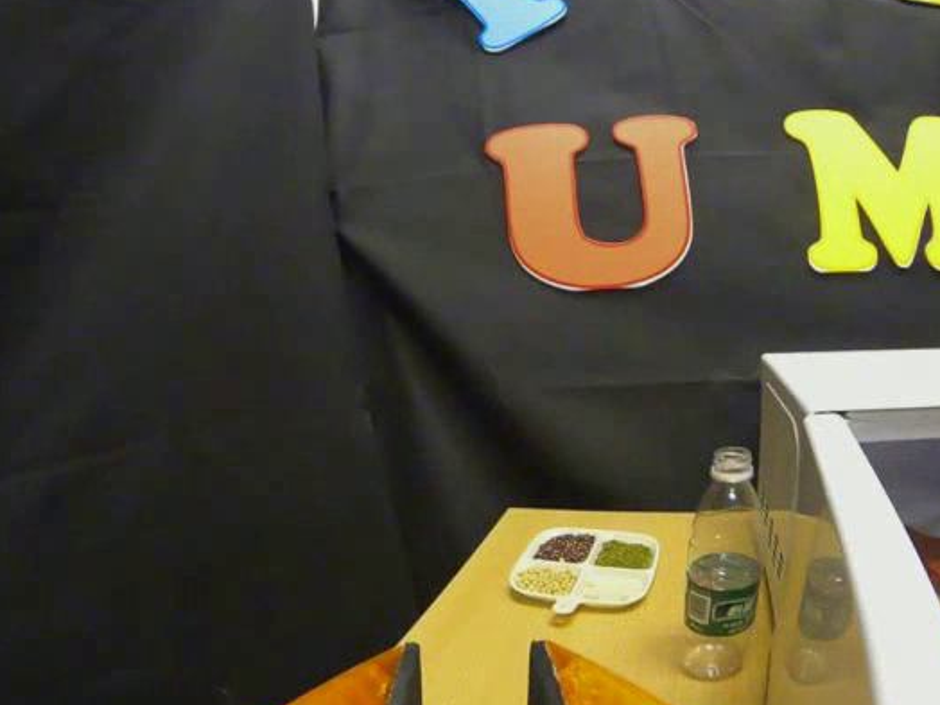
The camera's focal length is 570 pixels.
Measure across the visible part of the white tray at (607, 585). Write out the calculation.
Real size ≈ 15.1 cm
Edge pixels: (510, 570), (655, 570)
Size in pixels = 655 − 510 = 145 px
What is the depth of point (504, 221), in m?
0.776
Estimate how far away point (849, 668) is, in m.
0.133
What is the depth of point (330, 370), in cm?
78.5
